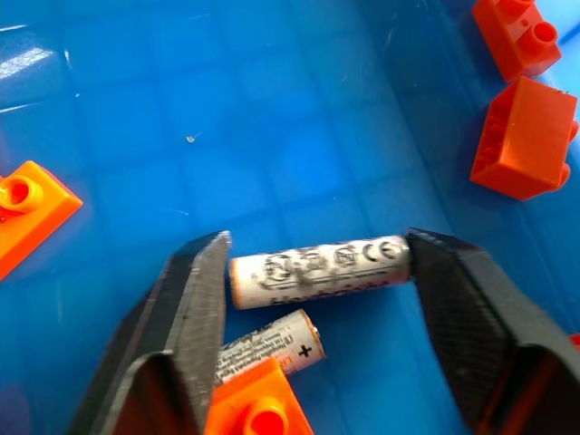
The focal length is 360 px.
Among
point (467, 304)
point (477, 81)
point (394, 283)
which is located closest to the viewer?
point (467, 304)

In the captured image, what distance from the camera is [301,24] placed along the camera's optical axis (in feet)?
0.41

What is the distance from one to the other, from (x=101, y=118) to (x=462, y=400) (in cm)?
12.3

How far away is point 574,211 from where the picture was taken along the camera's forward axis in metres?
0.12

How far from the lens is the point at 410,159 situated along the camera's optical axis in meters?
0.12

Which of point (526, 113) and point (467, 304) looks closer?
point (467, 304)

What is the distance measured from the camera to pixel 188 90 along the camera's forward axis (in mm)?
115

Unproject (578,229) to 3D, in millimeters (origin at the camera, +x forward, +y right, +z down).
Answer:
(115, 96, 4)

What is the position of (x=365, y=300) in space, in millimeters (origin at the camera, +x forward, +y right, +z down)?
(106, 24, 25)

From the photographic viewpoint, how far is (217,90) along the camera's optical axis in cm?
11.6

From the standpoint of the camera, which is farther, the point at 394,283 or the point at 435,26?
the point at 435,26

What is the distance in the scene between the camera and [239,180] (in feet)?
0.36

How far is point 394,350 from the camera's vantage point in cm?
10.3

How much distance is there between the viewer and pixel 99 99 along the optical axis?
0.368ft

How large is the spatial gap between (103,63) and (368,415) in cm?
13.4

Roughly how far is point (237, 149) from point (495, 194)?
0.09m

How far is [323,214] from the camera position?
11.1cm

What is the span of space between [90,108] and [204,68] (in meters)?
0.04

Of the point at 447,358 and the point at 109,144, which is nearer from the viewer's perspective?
the point at 447,358

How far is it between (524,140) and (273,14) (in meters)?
0.09

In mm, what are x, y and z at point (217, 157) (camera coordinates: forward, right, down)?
(111, -21, -19)

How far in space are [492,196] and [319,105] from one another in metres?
0.06

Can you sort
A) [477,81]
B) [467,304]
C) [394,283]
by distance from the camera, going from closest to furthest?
[467,304] → [394,283] → [477,81]
